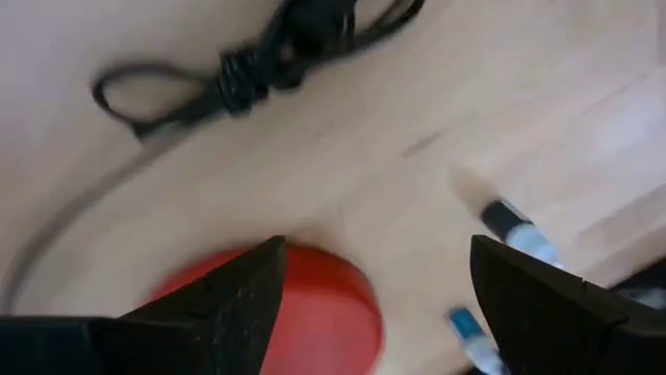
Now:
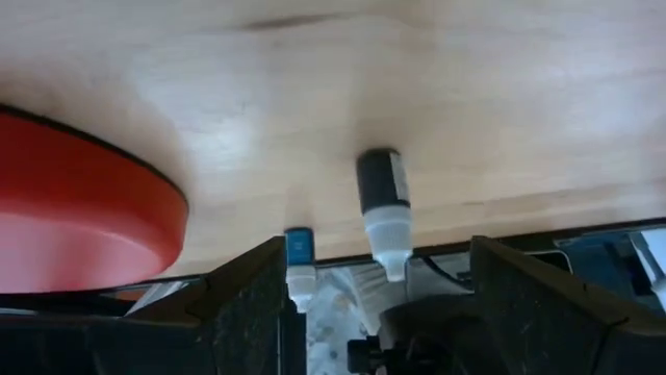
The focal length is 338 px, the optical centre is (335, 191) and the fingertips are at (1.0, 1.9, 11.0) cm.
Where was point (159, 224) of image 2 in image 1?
[356, 292]
